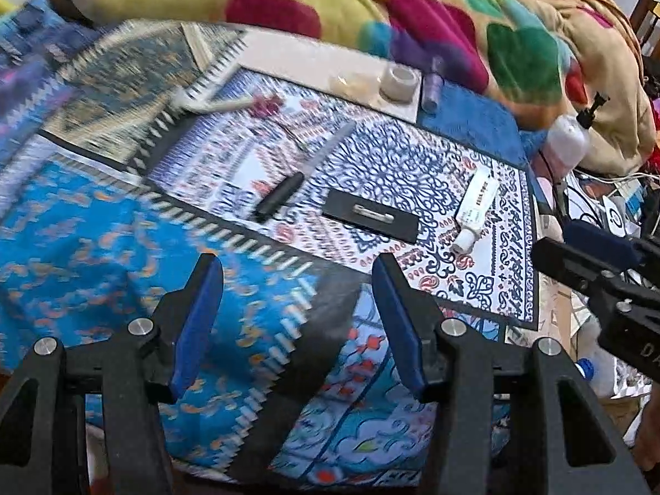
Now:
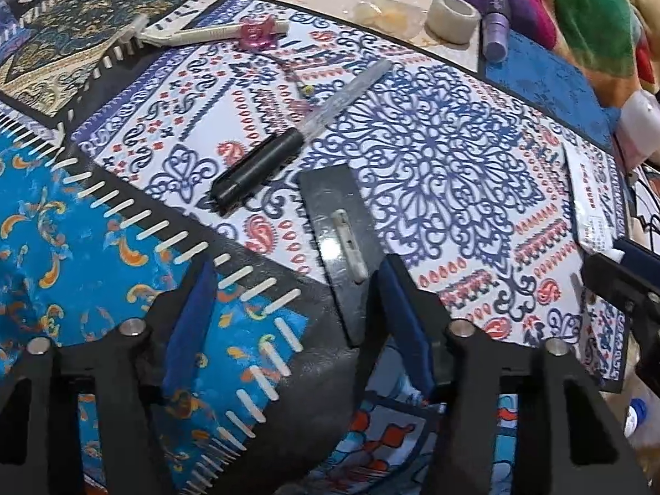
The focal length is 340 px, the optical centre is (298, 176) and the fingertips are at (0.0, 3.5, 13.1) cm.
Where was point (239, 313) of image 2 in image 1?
[278, 277]
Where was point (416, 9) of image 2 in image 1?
[372, 78]
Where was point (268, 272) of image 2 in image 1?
[292, 253]
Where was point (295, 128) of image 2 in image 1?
[299, 171]
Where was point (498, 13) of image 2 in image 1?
[435, 73]
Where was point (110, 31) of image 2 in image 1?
[150, 96]
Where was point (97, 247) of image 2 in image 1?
[183, 248]
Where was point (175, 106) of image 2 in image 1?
[218, 157]
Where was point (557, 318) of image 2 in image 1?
[473, 277]
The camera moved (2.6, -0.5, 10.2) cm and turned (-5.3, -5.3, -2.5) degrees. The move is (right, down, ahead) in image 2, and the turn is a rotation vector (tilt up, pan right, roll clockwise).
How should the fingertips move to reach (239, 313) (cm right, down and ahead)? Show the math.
Same point in image 1: (278, 277)
Lens distortion: small
With the camera's turn undone = (278, 277) rotated by (5.3, 5.3, 2.5) degrees = (306, 243)
Parallax in y = 243 - 313 = -70 px
Pixels from centre = 243 - 176 = 67 px
Depth = (focal length * move down - pixels from centre * move ahead) / parallax = (340 * (-0.5) - 67 * 10.2) / (-70) = (-170 - 683.4) / (-70) = -853.4 / (-70) = 12.2 cm
Right of the camera ~ -2.3 cm
Down from the camera ~ 5.3 cm
From the fingertips = (right, down, depth) - fingertips = (-2.3, 5.3, 12.2) - (0.0, 3.5, 13.1) = (-2.3, 1.8, -0.9) cm
Is that point where the fingertips would close? maybe
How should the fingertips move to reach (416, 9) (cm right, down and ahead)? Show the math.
Same point in image 1: (372, 78)
Lens distortion: too large to triangulate
Estimated depth ~ 22.6 cm
Right of the camera ~ 9.0 cm
Down from the camera ~ -12.8 cm
From the fingertips = (right, down, depth) - fingertips = (9.0, -12.8, 22.6) - (0.0, 3.5, 13.1) = (9.0, -16.3, 9.5) cm
Is that point where the fingertips would close? no
